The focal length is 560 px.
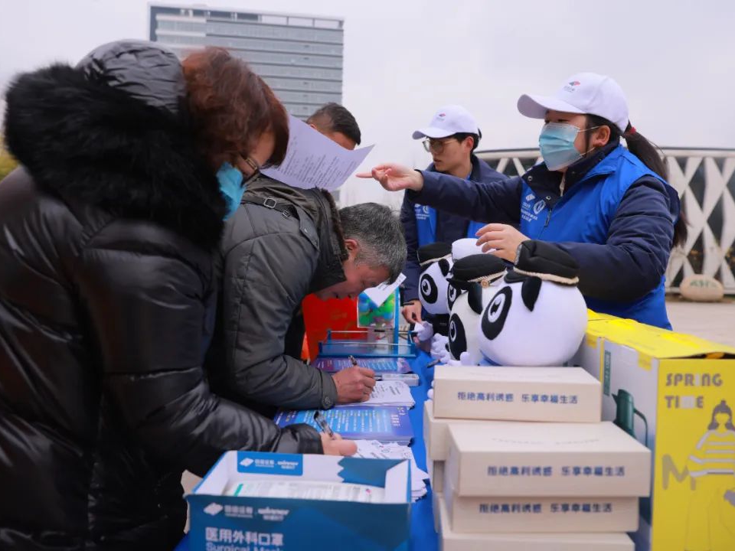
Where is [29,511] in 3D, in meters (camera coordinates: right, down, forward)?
(-0.55, 0.38, 0.92)

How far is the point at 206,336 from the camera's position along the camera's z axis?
1065mm

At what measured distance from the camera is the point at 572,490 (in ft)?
2.71

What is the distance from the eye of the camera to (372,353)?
2.19 m

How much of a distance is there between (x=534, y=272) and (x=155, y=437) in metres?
0.81

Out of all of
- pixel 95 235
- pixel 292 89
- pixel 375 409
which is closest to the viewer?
pixel 95 235

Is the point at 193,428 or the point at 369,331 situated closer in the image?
the point at 193,428

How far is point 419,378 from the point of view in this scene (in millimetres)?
1917

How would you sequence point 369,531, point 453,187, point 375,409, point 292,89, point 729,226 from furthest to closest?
point 729,226, point 292,89, point 453,187, point 375,409, point 369,531

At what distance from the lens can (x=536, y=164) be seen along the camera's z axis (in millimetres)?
1989

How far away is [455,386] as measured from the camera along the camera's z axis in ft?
3.24

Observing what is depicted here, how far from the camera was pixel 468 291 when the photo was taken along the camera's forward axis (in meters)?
1.58

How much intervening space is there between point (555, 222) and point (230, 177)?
110 centimetres

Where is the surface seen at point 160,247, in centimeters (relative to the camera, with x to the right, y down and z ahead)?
(-33, -4, 88)

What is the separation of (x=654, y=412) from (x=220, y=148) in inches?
33.0

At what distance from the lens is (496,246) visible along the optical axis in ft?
4.73

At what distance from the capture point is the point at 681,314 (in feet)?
36.7

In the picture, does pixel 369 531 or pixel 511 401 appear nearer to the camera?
pixel 369 531

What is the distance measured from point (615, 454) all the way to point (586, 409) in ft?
0.52

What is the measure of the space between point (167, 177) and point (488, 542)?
749 millimetres

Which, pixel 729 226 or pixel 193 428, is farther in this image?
pixel 729 226

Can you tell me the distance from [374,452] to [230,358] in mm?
418

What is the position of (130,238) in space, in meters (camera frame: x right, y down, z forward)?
(-0.37, -0.06, 0.87)
